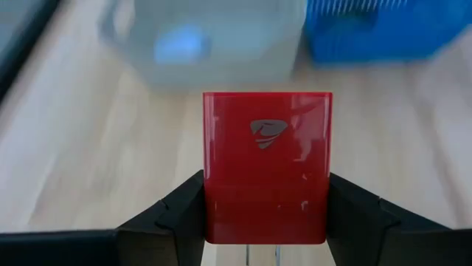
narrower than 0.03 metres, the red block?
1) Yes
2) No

2) No

